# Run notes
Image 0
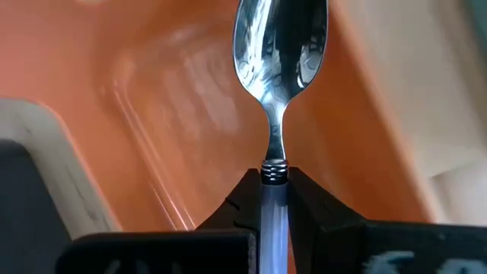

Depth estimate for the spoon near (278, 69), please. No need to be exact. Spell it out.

four inches

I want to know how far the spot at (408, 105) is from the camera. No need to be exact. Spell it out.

six inches

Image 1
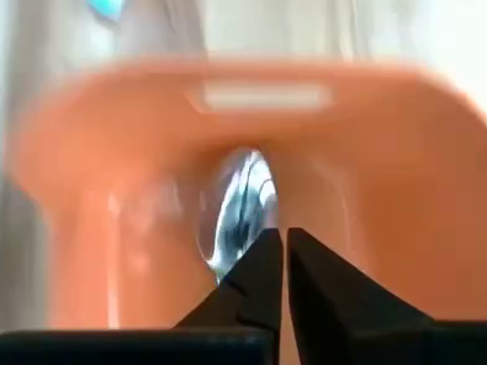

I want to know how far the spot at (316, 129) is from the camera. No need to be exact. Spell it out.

six inches

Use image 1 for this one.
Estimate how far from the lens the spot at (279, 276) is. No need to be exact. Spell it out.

three inches

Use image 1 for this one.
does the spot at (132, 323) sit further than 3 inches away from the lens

yes

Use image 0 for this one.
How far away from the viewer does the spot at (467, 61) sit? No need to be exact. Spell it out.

six inches

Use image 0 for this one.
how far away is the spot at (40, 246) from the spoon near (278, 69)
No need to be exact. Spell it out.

nine inches

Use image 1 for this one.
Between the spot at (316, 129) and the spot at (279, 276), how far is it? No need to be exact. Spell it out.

four inches

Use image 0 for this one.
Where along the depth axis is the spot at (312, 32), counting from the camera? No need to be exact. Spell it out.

four inches

